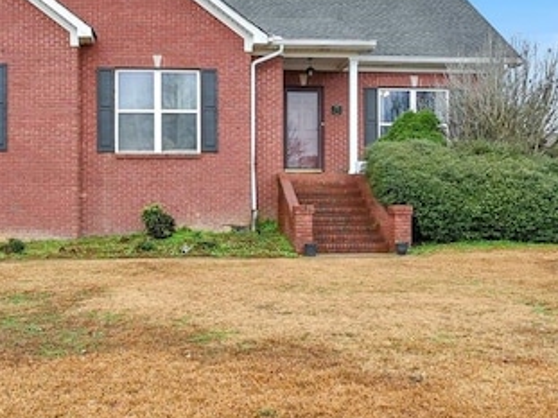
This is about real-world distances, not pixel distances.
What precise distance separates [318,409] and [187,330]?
2.17 meters

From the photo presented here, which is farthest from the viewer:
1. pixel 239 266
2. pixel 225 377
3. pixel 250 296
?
pixel 239 266

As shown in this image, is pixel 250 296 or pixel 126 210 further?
pixel 126 210

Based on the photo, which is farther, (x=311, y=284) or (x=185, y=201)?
(x=185, y=201)

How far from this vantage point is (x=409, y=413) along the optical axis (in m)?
3.71

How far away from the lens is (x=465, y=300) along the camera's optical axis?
724cm

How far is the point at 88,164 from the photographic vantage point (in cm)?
1285

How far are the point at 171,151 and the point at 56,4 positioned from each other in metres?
3.67

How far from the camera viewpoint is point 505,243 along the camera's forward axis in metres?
12.7

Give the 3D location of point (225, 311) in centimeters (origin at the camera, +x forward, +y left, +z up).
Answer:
(648, 56, -104)

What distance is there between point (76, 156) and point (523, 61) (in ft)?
34.5

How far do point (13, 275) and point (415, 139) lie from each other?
357 inches

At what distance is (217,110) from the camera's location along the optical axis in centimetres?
1343

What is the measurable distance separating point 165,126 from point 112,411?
33.6 feet

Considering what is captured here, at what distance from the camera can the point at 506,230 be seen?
505 inches

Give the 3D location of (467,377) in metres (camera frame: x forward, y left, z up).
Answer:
(4.42, -1.24, -1.13)

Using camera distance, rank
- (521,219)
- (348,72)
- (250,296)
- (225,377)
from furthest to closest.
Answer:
(348,72)
(521,219)
(250,296)
(225,377)

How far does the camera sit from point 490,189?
12732 mm

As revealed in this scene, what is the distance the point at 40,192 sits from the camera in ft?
40.4

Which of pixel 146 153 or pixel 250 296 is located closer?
pixel 250 296

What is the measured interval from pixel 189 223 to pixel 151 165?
1.44m

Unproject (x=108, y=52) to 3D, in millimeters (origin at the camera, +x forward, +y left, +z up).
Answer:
(13058, 3581, 3268)

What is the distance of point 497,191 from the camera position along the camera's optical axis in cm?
1274
